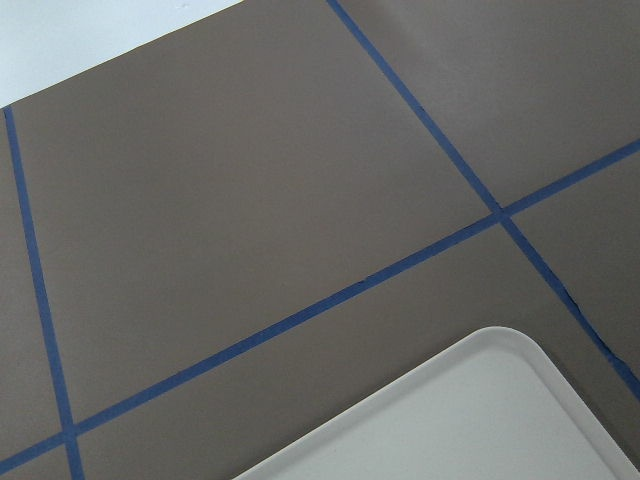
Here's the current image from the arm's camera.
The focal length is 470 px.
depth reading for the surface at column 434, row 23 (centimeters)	51.1
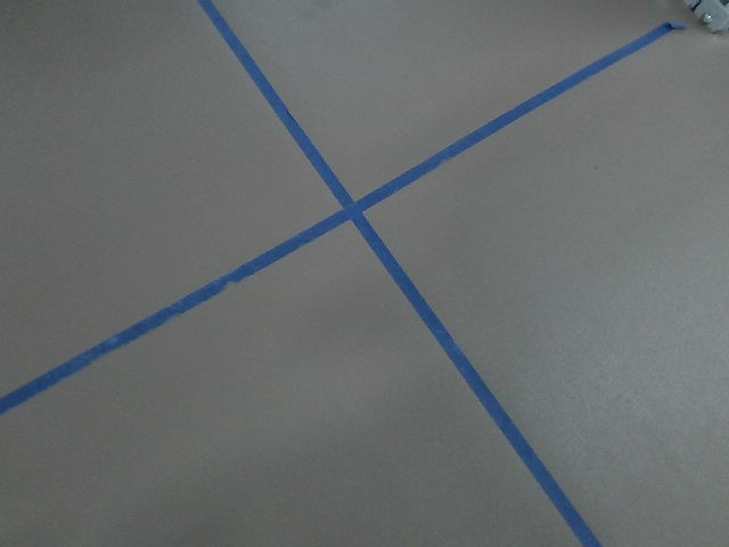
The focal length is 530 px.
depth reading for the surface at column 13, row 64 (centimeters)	40.7
